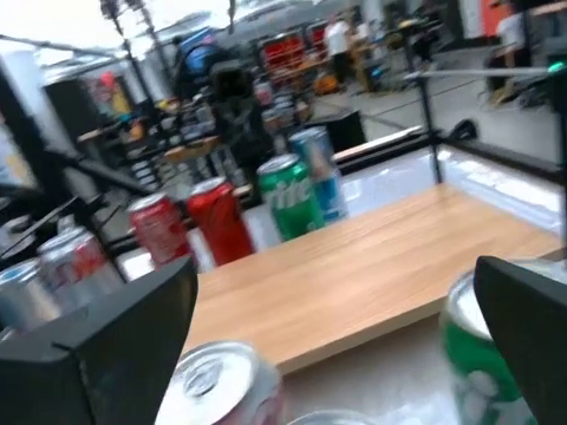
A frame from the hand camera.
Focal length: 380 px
> If the gripper always grabs whichever remaining object is closest to the camera, would it grab the silver-topped can at <20, 300> later than the Diet Coke can at <226, 384>?
a) yes b) no
a
> When the gripper slides sideways to push the silver-topped can at <20, 300>, which side of the gripper trails, right or left, from the camera's view?
a) left b) right
b
> From the camera's view, is it false that the silver-topped can at <20, 300> is to the right of the gripper?
a) no b) yes
b
